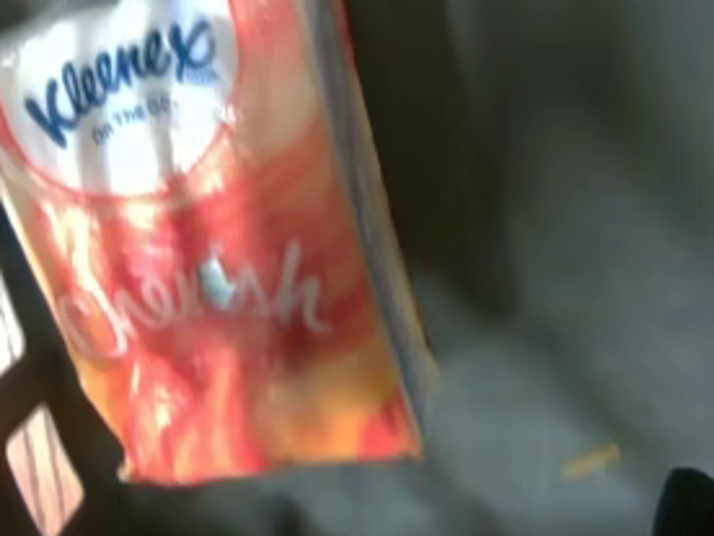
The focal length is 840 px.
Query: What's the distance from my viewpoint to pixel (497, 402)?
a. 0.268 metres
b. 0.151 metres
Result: b. 0.151 metres
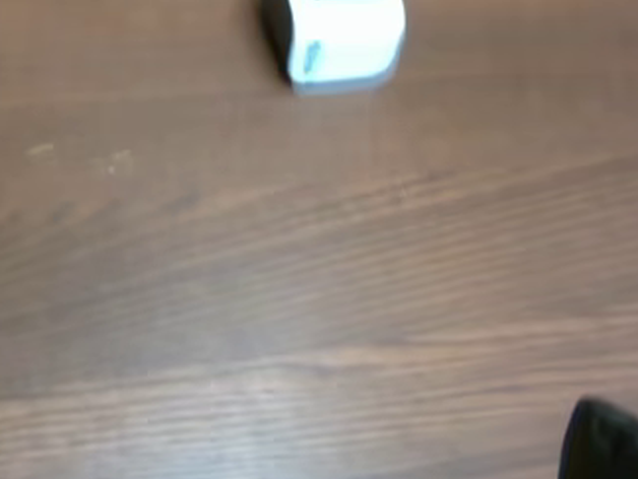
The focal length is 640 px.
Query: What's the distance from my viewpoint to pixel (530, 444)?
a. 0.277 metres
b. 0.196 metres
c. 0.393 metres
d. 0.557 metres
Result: c. 0.393 metres
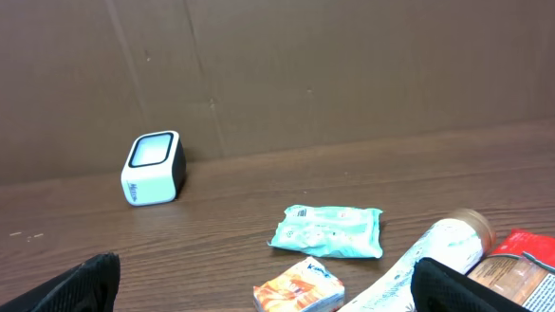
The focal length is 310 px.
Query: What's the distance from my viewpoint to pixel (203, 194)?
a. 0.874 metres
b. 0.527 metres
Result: b. 0.527 metres
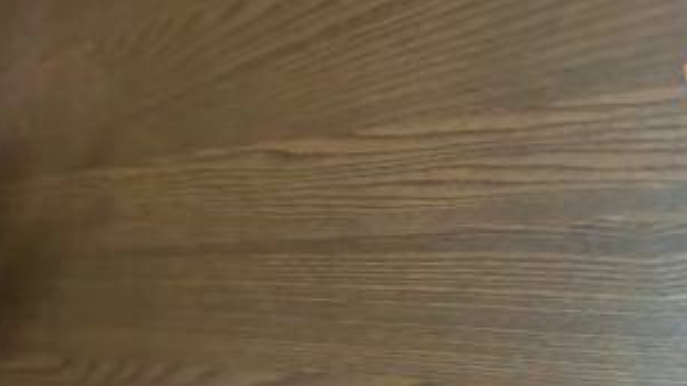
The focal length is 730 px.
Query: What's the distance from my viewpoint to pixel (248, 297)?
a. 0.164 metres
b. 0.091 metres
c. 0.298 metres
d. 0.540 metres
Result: d. 0.540 metres
